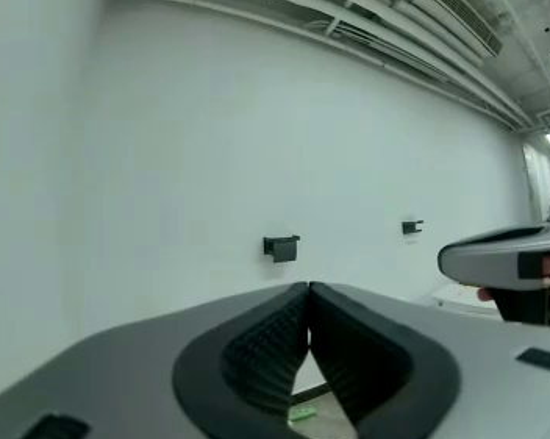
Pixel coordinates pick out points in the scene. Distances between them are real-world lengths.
Let me check the distance from the spot at pixel <316, 88> to the spot at pixel <313, 214>.
around 0.87 meters
What distance is the spot at pixel <380, 203> from the camera at?
around 1.60 meters
What's the depth to the spot at pixel <316, 88>?
around 1.43 meters
Need depth of the spot at pixel <324, 161> from the camera.
around 1.44 meters
Is the spot at pixel <335, 71> nearer to the camera than the spot at pixel <150, 230>, or the other way round?
the spot at pixel <150, 230>
